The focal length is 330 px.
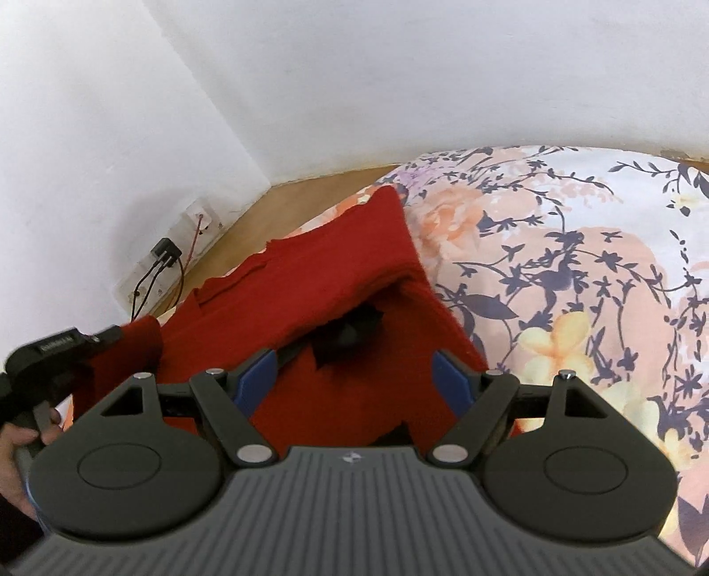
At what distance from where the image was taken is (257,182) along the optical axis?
0.730 metres

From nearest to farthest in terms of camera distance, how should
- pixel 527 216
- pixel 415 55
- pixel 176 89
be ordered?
pixel 527 216 → pixel 415 55 → pixel 176 89

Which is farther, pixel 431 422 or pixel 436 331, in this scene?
pixel 436 331

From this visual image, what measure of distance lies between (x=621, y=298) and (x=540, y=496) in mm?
192

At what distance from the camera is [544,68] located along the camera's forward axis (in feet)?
0.856

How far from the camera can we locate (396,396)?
0.203m

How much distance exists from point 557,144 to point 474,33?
15.8 cm

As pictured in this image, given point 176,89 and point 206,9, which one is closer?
point 206,9

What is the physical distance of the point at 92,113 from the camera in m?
0.432

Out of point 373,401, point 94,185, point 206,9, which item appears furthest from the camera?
point 94,185

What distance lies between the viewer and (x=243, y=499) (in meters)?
0.042

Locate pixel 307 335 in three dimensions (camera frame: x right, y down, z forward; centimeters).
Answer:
(-4.2, 5.2, 28.2)

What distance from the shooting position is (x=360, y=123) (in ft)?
1.551

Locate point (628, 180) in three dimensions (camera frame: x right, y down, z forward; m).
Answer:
(0.253, -0.087, 0.223)

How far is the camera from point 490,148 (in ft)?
1.152

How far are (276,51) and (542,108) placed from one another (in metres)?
0.398

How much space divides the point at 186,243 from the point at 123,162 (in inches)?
8.51

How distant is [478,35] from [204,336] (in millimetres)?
462

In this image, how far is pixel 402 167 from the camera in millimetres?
430

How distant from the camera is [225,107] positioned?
23.84 inches

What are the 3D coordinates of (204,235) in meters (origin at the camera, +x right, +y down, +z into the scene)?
(-0.312, -0.080, 0.636)

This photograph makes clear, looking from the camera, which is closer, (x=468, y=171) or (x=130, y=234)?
(x=468, y=171)

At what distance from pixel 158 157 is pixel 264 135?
22.5 cm
